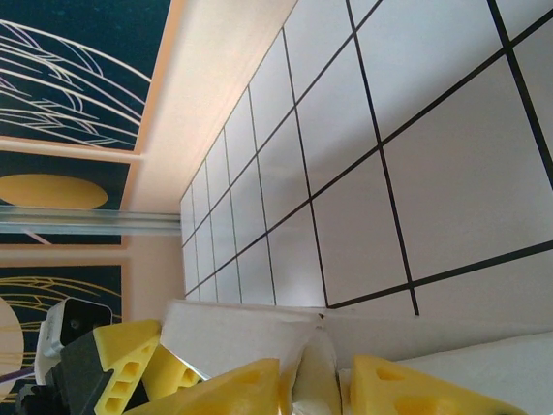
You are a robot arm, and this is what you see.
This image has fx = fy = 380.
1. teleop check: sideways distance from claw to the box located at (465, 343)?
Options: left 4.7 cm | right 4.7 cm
right 4.7 cm
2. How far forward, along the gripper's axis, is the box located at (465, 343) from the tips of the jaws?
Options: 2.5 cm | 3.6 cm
2.5 cm
